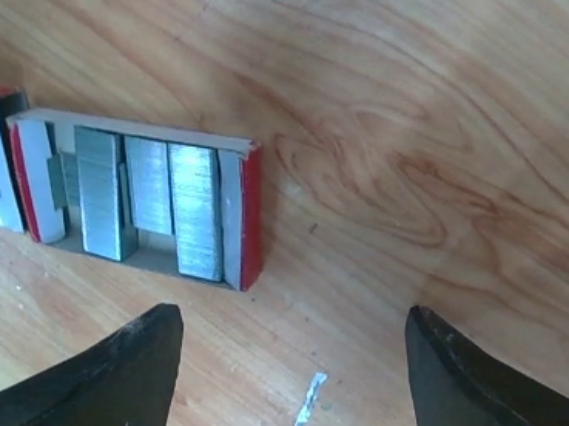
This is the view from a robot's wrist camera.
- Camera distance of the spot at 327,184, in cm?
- About 14.4 centimeters.
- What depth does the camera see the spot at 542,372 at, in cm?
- About 14.1 centimeters.
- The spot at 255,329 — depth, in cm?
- About 17.1 centimeters.
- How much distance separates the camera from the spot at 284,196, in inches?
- About 5.9 inches.
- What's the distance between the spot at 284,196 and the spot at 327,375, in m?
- About 0.055 meters.
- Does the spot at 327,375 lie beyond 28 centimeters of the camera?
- No.
